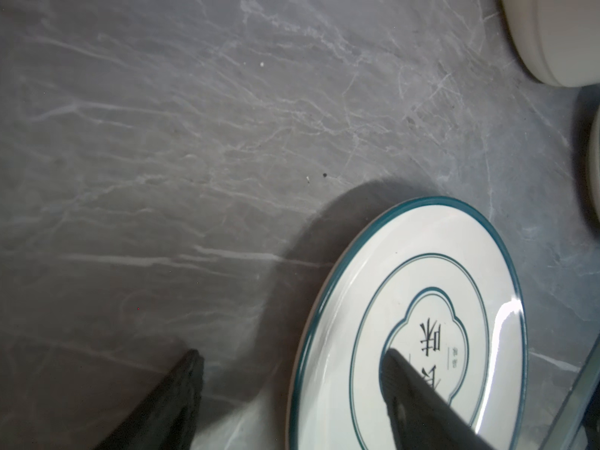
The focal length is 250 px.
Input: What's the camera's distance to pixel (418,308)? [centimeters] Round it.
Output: 15 centimeters
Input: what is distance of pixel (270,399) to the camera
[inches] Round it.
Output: 4 inches
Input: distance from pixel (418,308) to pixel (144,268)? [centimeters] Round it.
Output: 14 centimeters
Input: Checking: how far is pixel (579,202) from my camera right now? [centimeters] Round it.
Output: 28 centimeters
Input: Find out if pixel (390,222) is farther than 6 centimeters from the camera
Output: yes
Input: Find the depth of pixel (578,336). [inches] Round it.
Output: 10 inches
